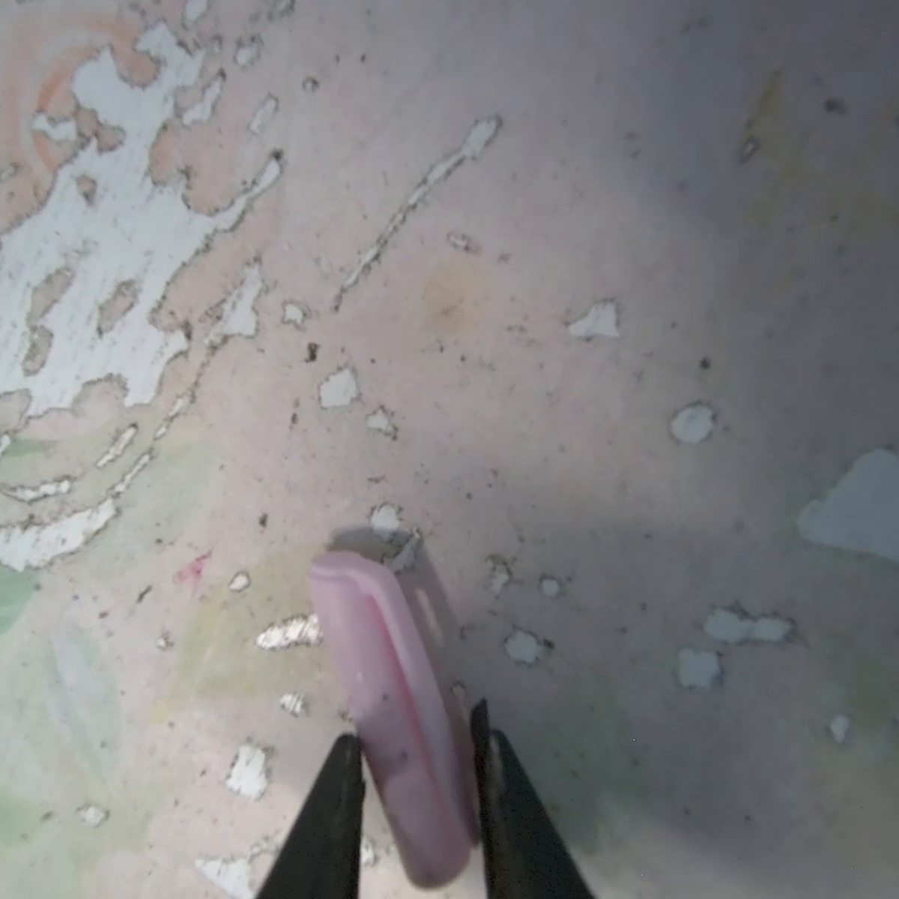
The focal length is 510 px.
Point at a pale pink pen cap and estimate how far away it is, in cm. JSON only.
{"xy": [424, 822], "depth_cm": 9.3}
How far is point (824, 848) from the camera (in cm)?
8.9
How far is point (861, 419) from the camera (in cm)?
8.3
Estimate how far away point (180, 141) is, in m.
0.10
